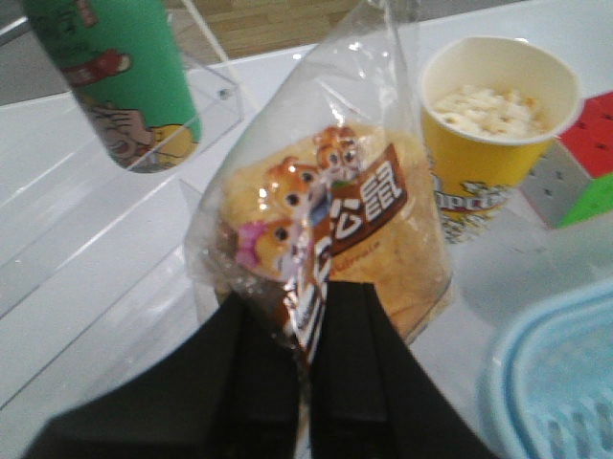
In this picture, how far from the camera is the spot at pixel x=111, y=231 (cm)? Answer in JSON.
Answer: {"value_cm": 52.2}
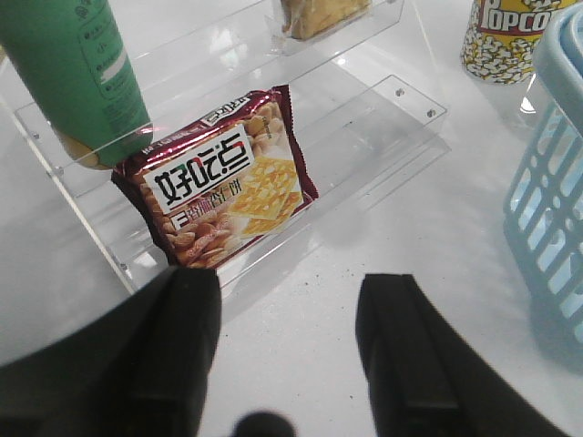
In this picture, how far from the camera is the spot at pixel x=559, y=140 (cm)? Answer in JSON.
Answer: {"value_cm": 30.0}
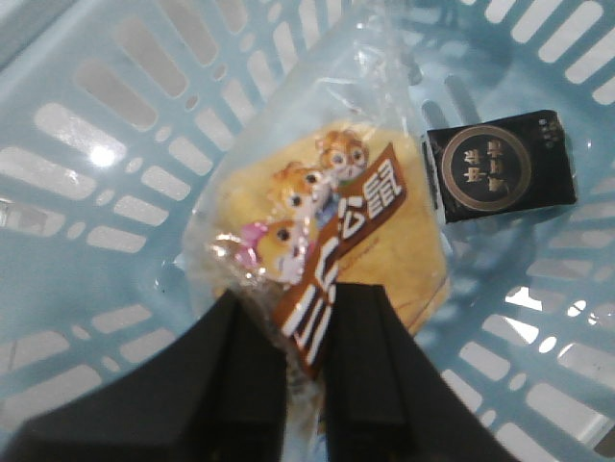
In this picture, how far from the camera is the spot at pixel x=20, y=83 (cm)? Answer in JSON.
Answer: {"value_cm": 14.0}
